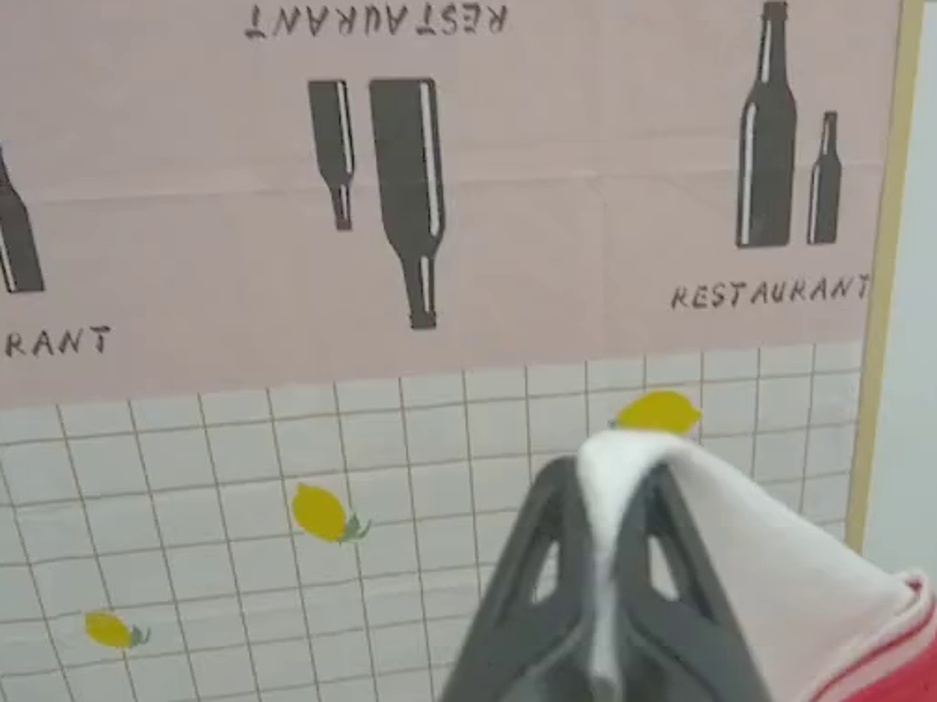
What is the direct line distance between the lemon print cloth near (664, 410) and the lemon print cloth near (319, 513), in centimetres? 29 centimetres
